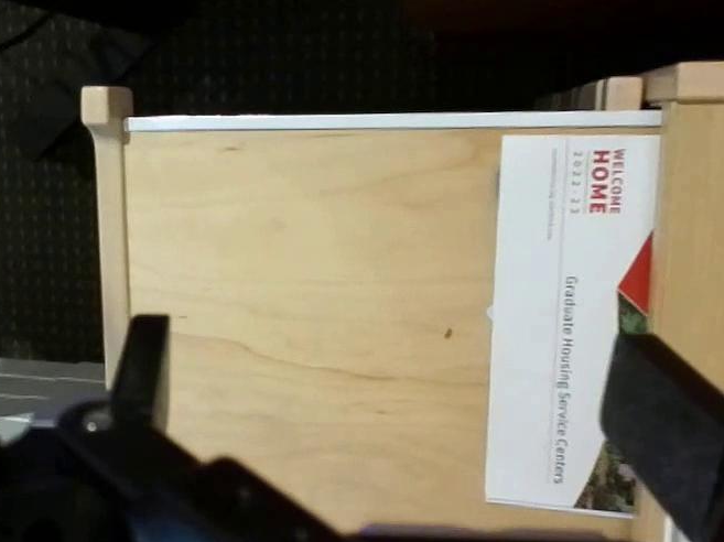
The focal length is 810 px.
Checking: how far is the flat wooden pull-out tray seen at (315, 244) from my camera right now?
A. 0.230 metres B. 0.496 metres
B
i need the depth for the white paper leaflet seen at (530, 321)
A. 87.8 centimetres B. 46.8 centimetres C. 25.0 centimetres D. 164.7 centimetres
B
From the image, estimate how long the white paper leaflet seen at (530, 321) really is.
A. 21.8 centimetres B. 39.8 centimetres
A
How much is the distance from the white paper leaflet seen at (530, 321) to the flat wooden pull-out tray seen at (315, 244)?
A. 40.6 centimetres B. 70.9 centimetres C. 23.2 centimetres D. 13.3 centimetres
D
